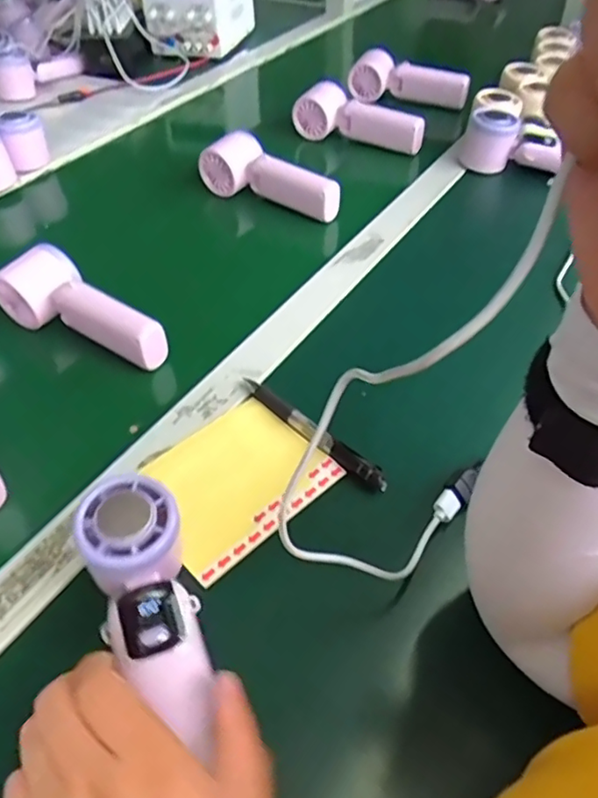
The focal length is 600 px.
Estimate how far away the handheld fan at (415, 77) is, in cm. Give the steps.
Edges: (348, 72), (470, 83)
Physical size across the line of sight ≈ 17.7 cm
Size in the image = sqrt((470 - 348)^2 + (83 - 72)^2) = 122 px
Depth = focal length * physical size / size in the image = 600 * 17.7 / 122 = 87.0 cm
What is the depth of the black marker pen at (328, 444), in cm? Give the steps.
Edges: (245, 378), (385, 489)
Physical size across the line of sight ≈ 12.8 cm
Size in the image = sqrt((385 - 245)^2 + (489 - 378)^2) = 179 px
Depth = focal length * physical size / size in the image = 600 * 12.8 / 179 = 42.9 cm
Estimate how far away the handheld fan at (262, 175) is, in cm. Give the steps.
Edges: (200, 156), (341, 191)
Physical size across the line of sight ≈ 16.0 cm
Size in the image = sqrt((341 - 200)^2 + (191 - 156)^2) = 145 px
Depth = focal length * physical size / size in the image = 600 * 16.0 / 145 = 66.2 cm
